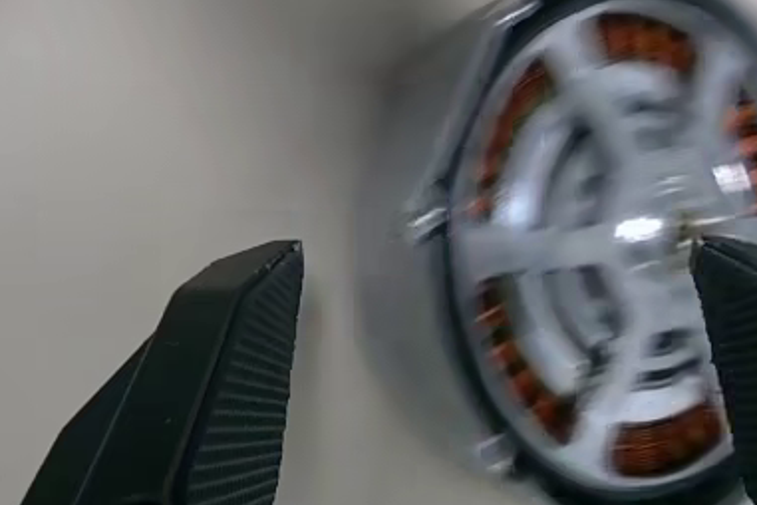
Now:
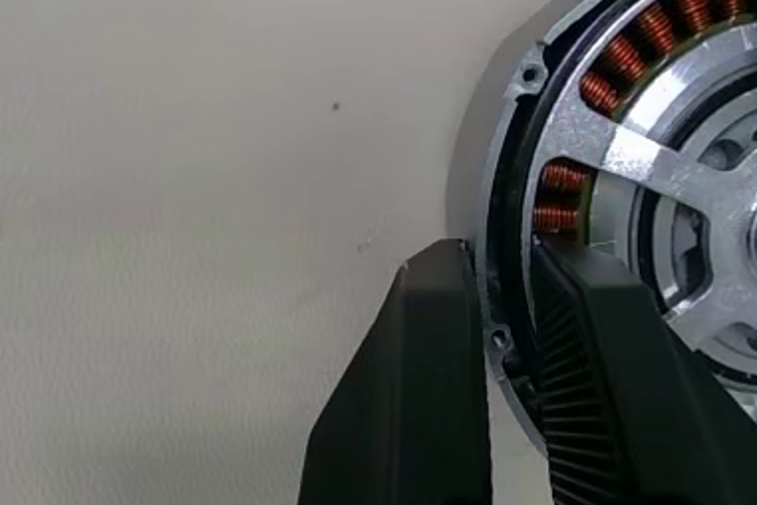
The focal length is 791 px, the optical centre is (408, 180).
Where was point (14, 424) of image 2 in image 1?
out of view
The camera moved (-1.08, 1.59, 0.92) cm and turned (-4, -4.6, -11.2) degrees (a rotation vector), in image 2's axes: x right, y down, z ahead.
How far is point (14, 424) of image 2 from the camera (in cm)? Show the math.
In image 1: out of view, so can't triangulate
Depth by eye: about 10.4 cm
